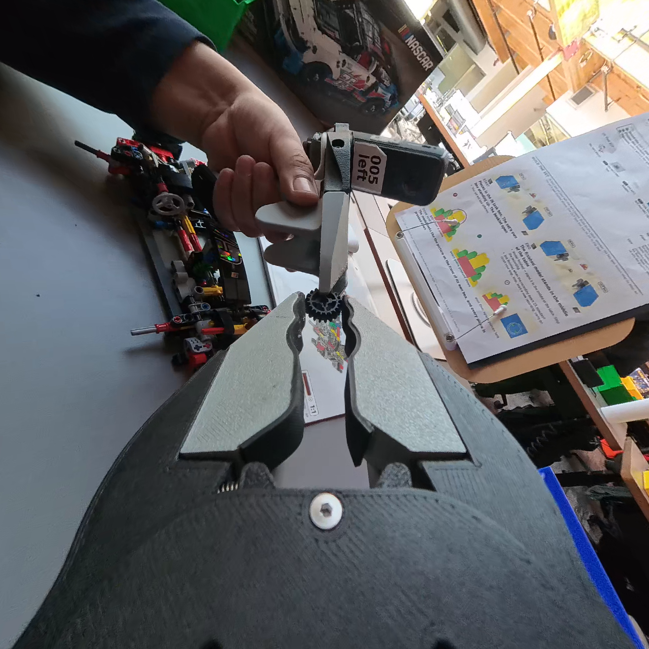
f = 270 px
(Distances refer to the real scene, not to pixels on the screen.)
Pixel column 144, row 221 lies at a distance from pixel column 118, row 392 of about 15.9 centimetres.
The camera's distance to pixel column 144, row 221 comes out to 25.1 centimetres.
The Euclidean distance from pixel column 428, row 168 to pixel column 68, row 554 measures 33.2 centimetres.
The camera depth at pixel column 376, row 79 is 61.6 centimetres.
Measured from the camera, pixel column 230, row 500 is 5.1 centimetres away.
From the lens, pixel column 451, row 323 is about 41.3 centimetres away.
